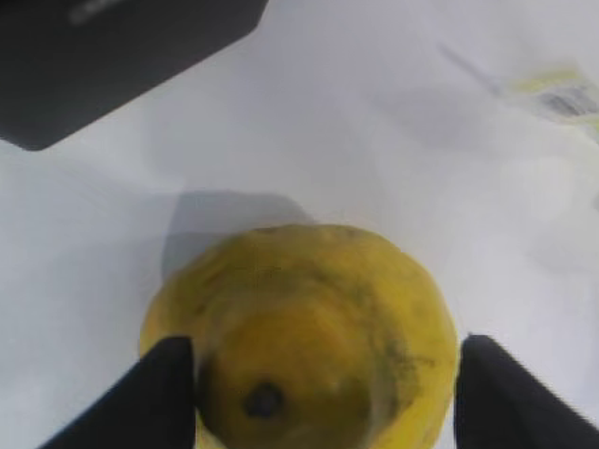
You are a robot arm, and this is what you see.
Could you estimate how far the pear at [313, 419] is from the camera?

4.1 inches

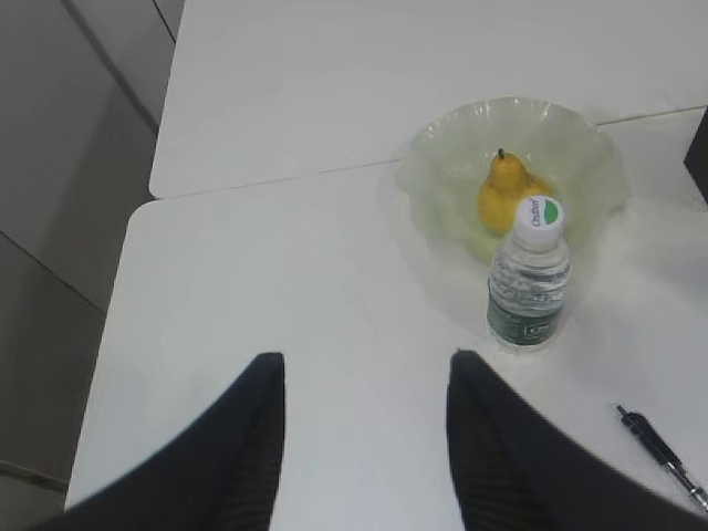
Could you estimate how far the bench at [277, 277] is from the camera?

23.2 inches

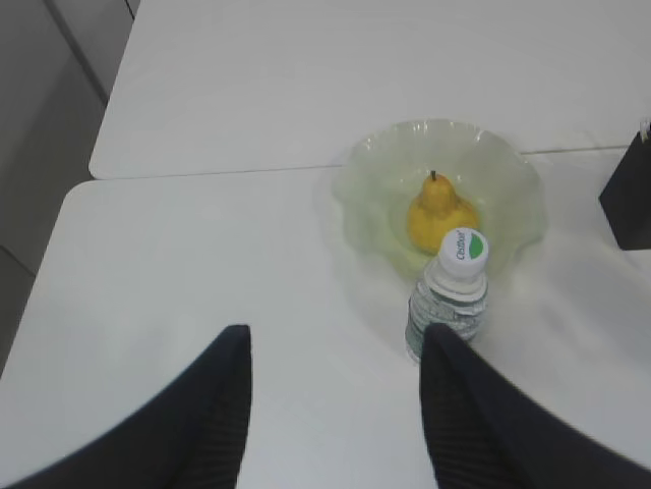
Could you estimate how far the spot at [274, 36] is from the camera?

31.4 inches

